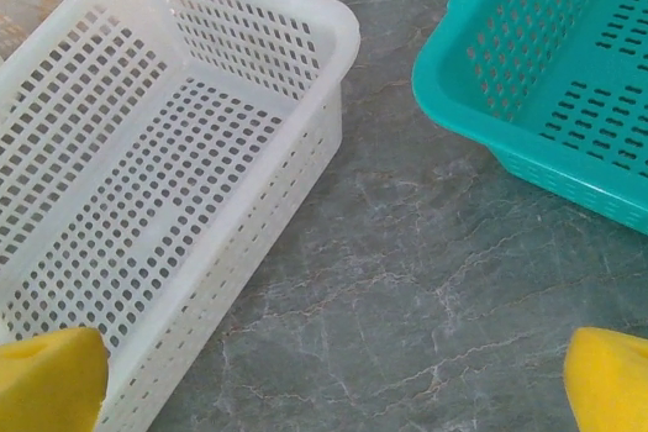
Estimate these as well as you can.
From the point of view of a person staring straight into this camera, is the white basket seen at (172, 128) toward their left or right?
Right.
If someone blew on the teal basket seen at (572, 56) from the side facing away from the middle of the photo, which way would it drift in the image, left or right?
Left.
